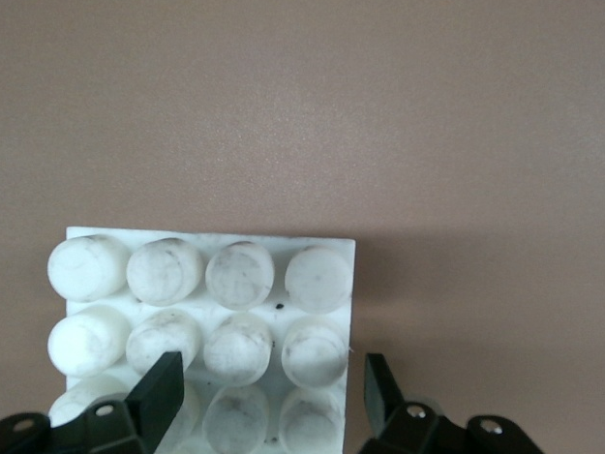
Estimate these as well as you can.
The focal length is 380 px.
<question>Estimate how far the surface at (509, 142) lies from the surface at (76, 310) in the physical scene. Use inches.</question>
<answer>8.0</answer>
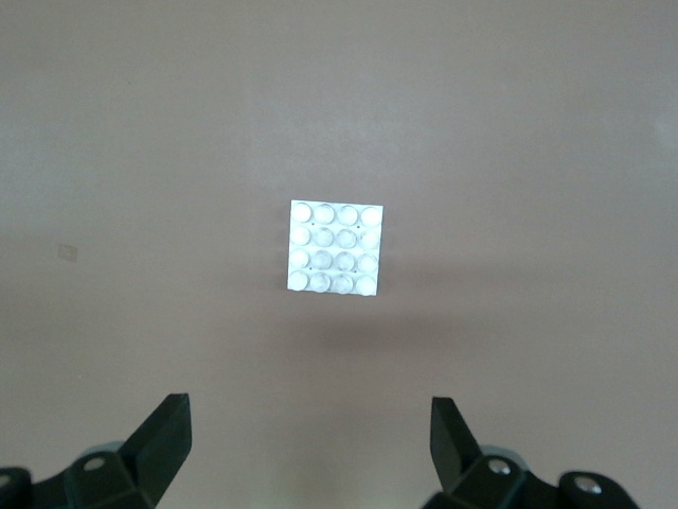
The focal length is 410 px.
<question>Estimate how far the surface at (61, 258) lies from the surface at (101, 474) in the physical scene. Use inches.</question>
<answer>24.3</answer>
